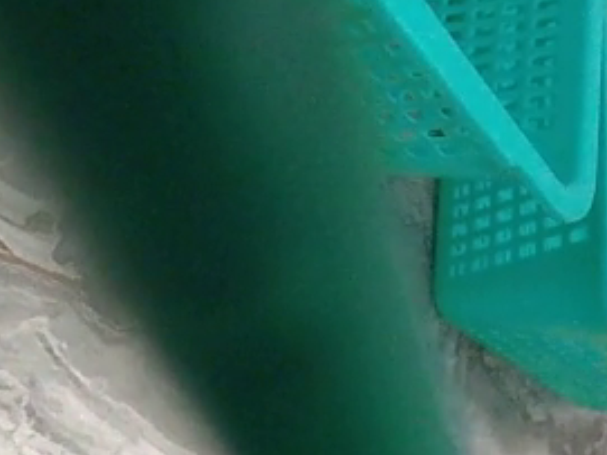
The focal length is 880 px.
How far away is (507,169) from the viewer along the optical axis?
27.4cm

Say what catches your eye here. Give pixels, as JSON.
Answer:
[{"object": "green cable", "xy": [236, 191]}]

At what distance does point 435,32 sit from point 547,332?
191 mm

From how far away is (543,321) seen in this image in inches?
14.86

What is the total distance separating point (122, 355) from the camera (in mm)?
272

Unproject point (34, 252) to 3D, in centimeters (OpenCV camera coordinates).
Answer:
(-7.3, 0.7, 25.5)

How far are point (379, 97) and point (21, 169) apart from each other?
106 mm

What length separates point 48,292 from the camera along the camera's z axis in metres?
0.26

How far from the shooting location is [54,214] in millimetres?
262

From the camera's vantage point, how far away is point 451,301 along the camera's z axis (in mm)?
418

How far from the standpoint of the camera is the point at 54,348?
0.833 ft

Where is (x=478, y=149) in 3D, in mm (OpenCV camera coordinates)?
(56, -25, 277)

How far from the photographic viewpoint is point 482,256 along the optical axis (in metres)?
0.41

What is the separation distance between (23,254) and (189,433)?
0.08 meters

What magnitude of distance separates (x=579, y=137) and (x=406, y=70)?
10.5 cm
